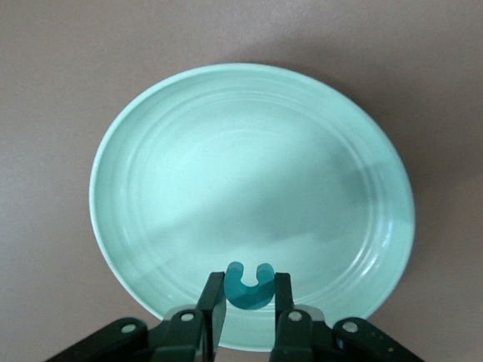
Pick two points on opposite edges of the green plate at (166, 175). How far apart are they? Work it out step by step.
Actual span ~ 18.7 cm
Edges: (89, 186), (412, 199)
Span in pixels = sqrt((412 - 89)**2 + (199 - 186)**2) = 323 px
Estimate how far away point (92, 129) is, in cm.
20.7
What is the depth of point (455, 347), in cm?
24.0
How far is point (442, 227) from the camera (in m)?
0.207
